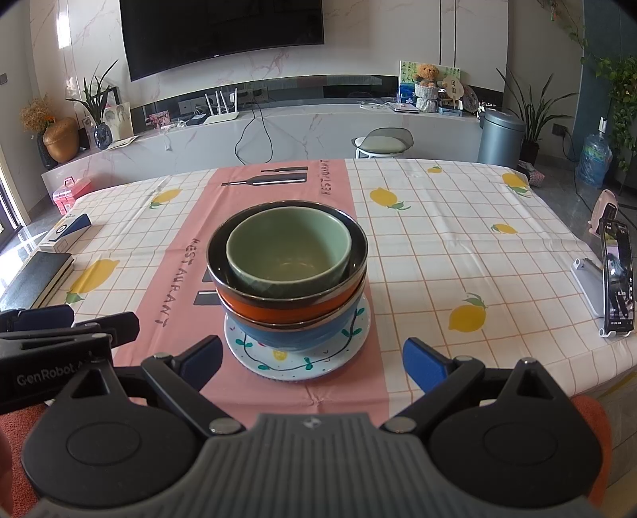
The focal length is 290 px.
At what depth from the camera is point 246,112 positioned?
1495mm

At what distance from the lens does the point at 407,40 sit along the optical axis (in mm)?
1267

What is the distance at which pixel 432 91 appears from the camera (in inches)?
53.18

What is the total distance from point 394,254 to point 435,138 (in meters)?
1.386

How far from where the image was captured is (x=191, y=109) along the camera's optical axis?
155.9 cm

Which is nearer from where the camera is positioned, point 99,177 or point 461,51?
point 461,51

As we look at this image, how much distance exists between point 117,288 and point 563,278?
2.131 ft

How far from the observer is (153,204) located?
54.3 centimetres

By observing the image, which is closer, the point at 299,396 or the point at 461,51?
the point at 299,396

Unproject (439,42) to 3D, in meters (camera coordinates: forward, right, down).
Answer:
(1.245, 0.733, -1.315)

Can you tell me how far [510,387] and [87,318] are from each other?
1.468 feet

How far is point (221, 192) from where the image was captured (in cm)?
54.5

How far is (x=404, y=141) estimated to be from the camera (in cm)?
121.9

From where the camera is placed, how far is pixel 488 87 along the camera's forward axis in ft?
4.545

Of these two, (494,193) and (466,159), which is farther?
(466,159)

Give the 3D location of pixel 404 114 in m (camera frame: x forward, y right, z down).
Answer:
(1.379, 0.480, -0.816)

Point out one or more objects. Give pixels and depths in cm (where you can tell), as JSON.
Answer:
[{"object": "patterned plate", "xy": [297, 359], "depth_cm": 25.9}, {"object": "orange bowl", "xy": [287, 313], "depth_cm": 19.5}, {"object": "propped phone", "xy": [617, 275]}, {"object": "pink runner", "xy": [279, 191], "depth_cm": 52.6}, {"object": "blue bowl", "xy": [295, 337], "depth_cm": 21.0}]

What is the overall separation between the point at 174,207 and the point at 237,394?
40.7cm
